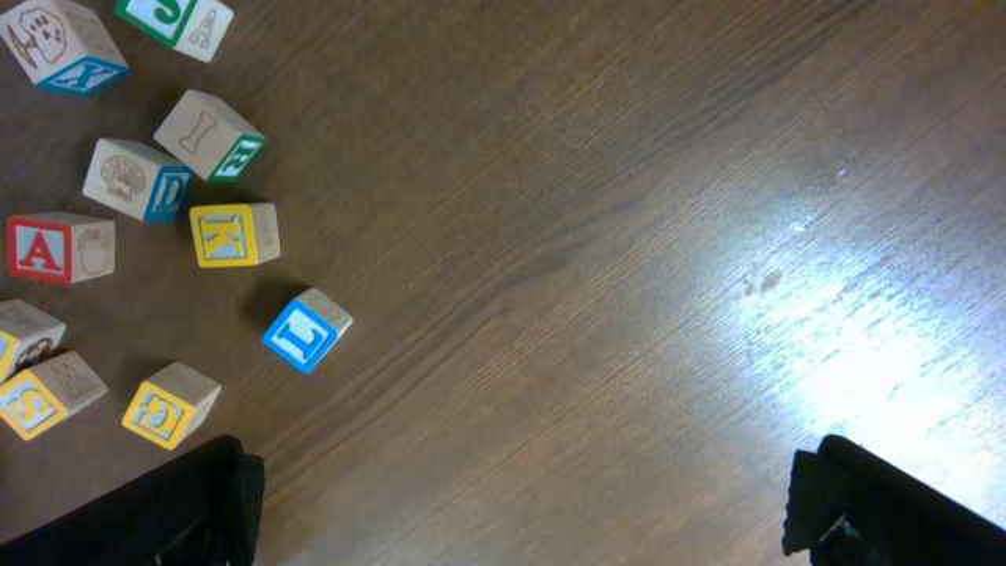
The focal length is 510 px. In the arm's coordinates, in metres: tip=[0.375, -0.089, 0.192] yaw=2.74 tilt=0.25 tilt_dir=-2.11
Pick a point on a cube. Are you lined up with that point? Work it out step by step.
Cube: at (57, 249)
Going straight down, the gripper lands at: (488, 278)
Offset right in the picture ~ -0.217 m
Offset up in the picture ~ 0.021 m
Picture right, in the arm's axes = (cos(yaw), sin(yaw)) = (cos(2.74), sin(2.74)) = (-0.920, 0.391)
Picture up, in the arm's axes = (-sin(yaw), cos(yaw)) = (-0.391, -0.920)
Move = offset right * picture right + offset up * picture up = -0.217 * (-0.920, 0.391) + 0.021 * (-0.391, -0.920) = (0.191, -0.104) m
New position = tip + move = (0.375, -0.089) + (0.191, -0.104) = (0.566, -0.193) m
Distance to move = sqrt(0.191**2 + (-0.104)**2) = 0.217 m
Lined up (within 0.02 m)? 0.217 >= 0.02, so no
